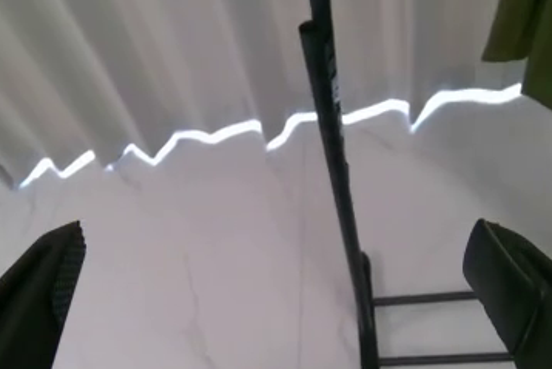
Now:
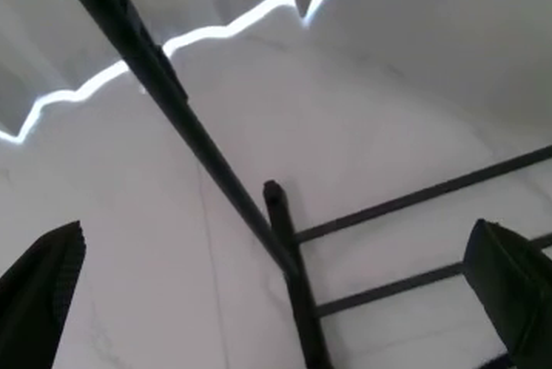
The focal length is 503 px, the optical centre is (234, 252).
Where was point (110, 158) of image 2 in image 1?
[229, 197]
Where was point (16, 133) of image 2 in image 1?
[153, 155]
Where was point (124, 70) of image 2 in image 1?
[254, 128]
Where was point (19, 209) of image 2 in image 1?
[143, 218]
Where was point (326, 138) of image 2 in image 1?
[412, 228]
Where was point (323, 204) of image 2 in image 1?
[399, 281]
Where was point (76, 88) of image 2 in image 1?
[210, 132]
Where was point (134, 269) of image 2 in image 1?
[234, 291]
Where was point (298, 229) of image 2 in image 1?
[375, 295]
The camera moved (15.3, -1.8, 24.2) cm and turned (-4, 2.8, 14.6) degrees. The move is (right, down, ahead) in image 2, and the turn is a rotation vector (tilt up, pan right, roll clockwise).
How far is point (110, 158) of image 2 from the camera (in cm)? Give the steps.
In image 1: (229, 197)
Lens distortion: small
Without the rotation = (229, 197) rotated by (4, -2.8, -14.6) degrees = (186, 168)
Parallax in x = 186 - 110 = 76 px
Pixels from centre = 186 - 234 = -48 px
Depth = (focal length × move right - pixels from centre × move ahead) / parallax = (503 × 15.3 - (-48) × 24.2) / 76 = (7695.9 - (-1161.6)) / 76 = 8857.5 / 76 = 116.5 cm
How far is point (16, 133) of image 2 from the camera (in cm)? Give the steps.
In image 1: (153, 155)
Lens distortion: small
Without the rotation = (153, 155) rotated by (4, -2.8, -14.6) degrees = (99, 145)
Parallax in x = 99 - 16 = 83 px
Pixels from centre = 99 - 234 = -135 px
Depth = (focal length × move right - pixels from centre × move ahead) / parallax = (503 × 15.3 - (-135) × 24.2) / 83 = (7695.9 - (-3267)) / 83 = 10962.9 / 83 = 132.1 cm
